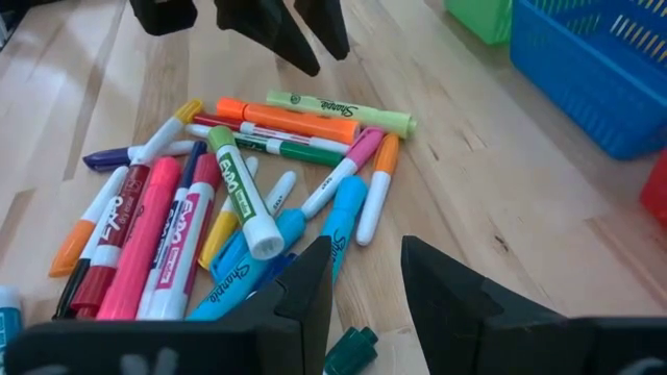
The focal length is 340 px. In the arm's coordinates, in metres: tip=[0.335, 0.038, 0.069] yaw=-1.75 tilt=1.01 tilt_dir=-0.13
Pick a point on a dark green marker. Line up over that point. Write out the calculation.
Dark green marker: pixel (354, 349)
Spot straight below the gripper: (369, 323)
Offset right in the image: about -0.007 m
Offset up in the image: about -0.016 m
Image right, in the arm's axes = (cos(yaw), sin(yaw)) = (cos(-1.75), sin(-1.75)) = (-0.178, -0.984)
Image up, in the arm's axes = (-sin(yaw), cos(yaw)) = (0.984, -0.178)
Move = offset right * image right + offset up * image up = -0.007 * (-0.178, -0.984) + (-0.016) * (0.984, -0.178) = (-0.014, 0.010) m
Target = tip + move = (0.335, 0.038) + (-0.014, 0.010) = (0.321, 0.048) m
Distance to move = sqrt((-0.014)^2 + 0.010^2) = 0.017 m
Lined up to begin with (within 0.02 m)? 0.017 < 0.02, so yes
